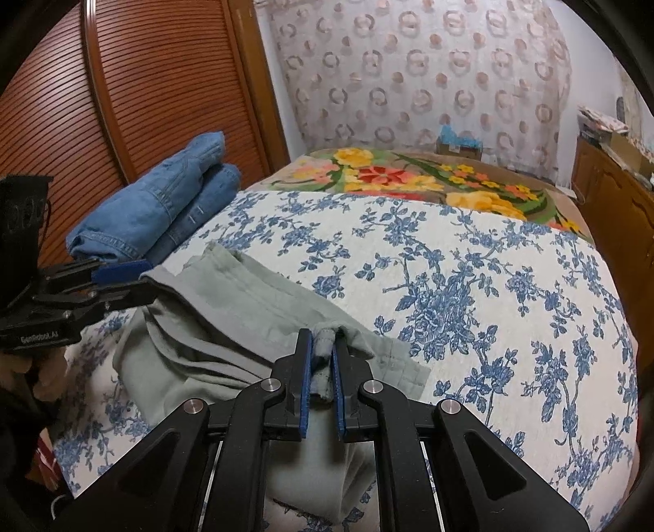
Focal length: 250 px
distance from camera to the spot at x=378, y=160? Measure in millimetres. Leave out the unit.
1122

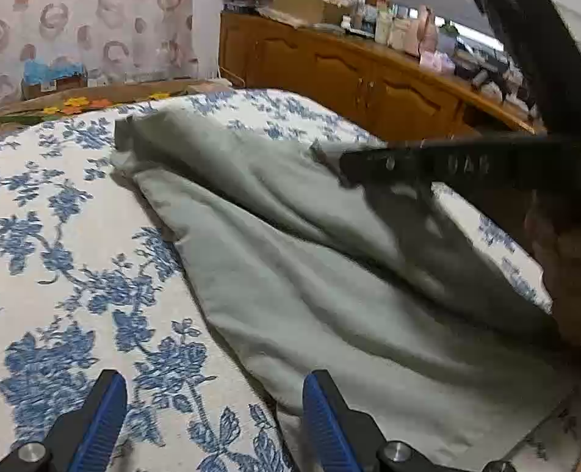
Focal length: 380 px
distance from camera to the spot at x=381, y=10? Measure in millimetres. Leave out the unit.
1586

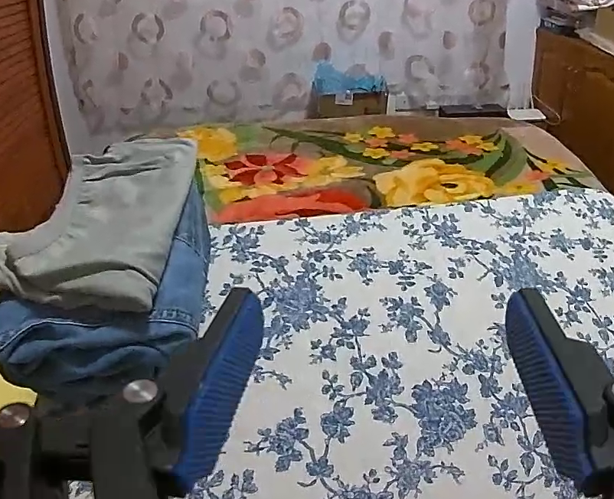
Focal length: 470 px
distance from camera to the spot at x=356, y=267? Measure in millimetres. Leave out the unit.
479

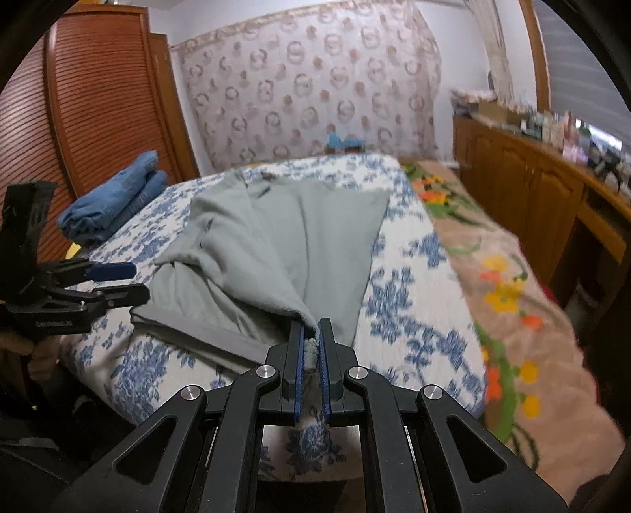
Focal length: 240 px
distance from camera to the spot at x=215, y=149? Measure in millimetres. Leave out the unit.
2107

